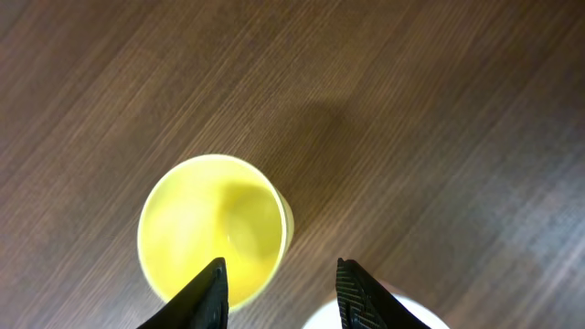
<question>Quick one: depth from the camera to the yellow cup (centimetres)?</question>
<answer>21.2</answer>
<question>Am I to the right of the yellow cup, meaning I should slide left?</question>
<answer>Yes</answer>
